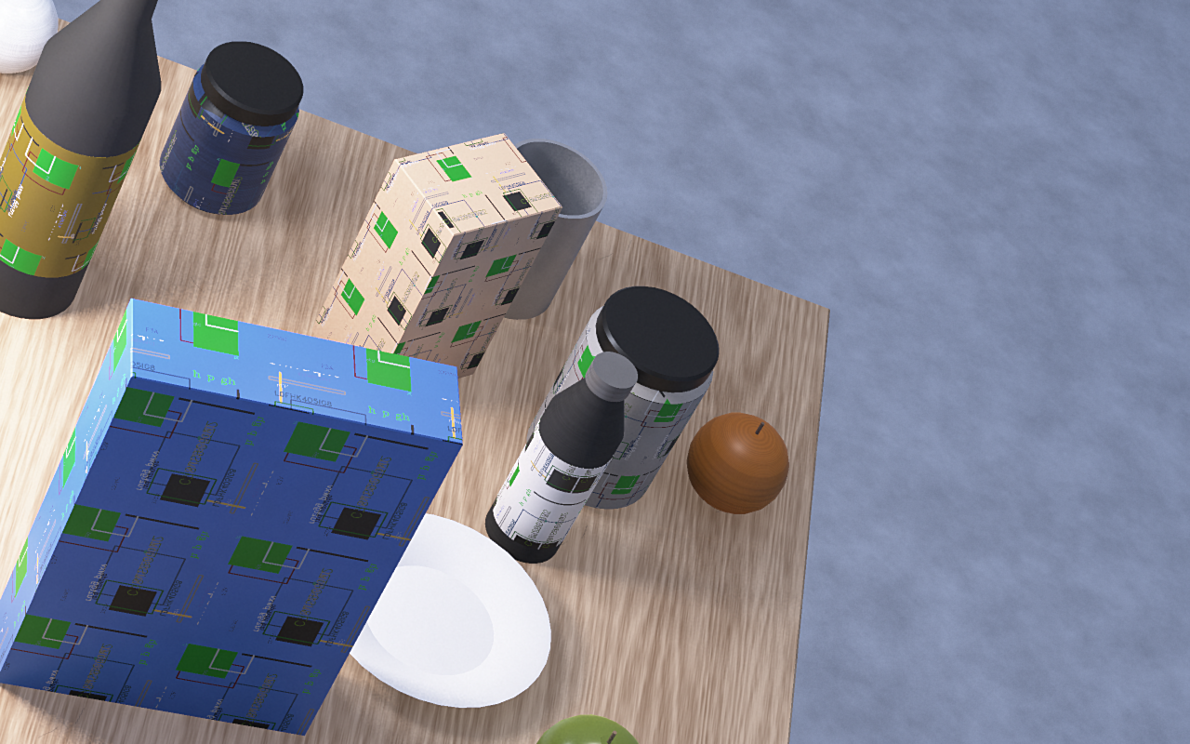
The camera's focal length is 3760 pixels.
When you look at this photo, can you tell me which of the two, the spot at pixel (x=931, y=246) or the spot at pixel (x=490, y=700), is positioned farther away from the camera that took it?
The spot at pixel (x=931, y=246), I'd say.
Where along the depth axis is the box at (x=225, y=518), counting from the camera, in feet?
Its depth is about 6.9 feet.
does the jar at (x=231, y=128) exceed 4 feet in distance from the camera
yes
